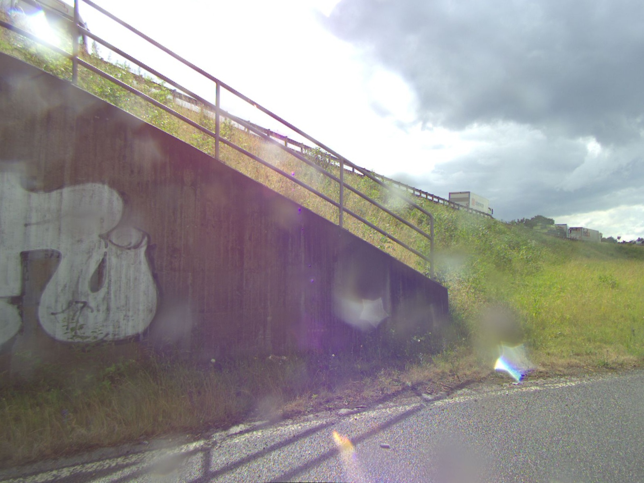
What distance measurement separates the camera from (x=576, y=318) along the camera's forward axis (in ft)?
30.6

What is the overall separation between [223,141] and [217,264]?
5.93 feet

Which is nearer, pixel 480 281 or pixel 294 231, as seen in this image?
pixel 294 231

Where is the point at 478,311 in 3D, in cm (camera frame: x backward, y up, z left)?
(-828, -139, -321)

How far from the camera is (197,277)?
5.33 metres

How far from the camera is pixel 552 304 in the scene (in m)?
10.6

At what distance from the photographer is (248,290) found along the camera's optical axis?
568 centimetres

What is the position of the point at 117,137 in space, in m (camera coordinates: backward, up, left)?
(-4.97, 1.28, 2.61)

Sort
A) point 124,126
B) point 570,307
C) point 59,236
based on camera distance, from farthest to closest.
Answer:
point 570,307 > point 124,126 > point 59,236

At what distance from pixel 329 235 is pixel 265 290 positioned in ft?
4.57

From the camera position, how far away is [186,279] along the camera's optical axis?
17.4 feet

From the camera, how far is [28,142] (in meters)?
4.45

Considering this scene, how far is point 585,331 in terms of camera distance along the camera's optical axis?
7.79m

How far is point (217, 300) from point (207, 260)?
1.84 feet

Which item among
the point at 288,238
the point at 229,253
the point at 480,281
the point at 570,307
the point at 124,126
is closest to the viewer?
the point at 124,126

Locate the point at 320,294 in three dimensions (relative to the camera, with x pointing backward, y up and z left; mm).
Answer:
(-6255, -797, 27)

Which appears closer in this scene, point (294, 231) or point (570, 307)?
point (294, 231)

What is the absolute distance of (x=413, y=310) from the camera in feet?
22.8

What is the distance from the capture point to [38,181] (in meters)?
4.50

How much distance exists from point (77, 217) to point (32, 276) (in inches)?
31.5

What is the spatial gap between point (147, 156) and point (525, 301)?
10.0 meters

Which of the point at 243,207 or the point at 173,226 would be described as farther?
the point at 243,207

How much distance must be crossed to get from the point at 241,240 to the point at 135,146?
72.3 inches
